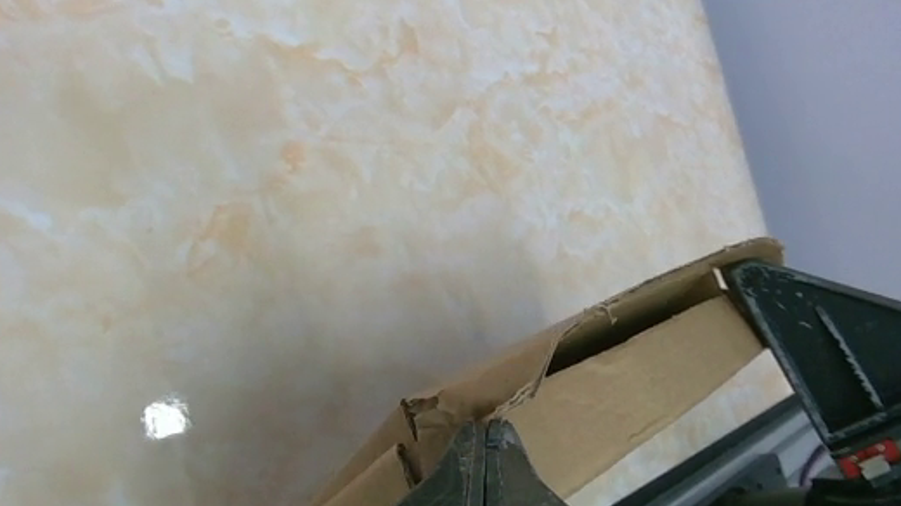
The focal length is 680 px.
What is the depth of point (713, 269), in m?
0.269
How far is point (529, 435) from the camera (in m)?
0.166
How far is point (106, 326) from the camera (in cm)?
22.6
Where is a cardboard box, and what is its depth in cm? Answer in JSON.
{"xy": [605, 376], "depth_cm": 19.4}
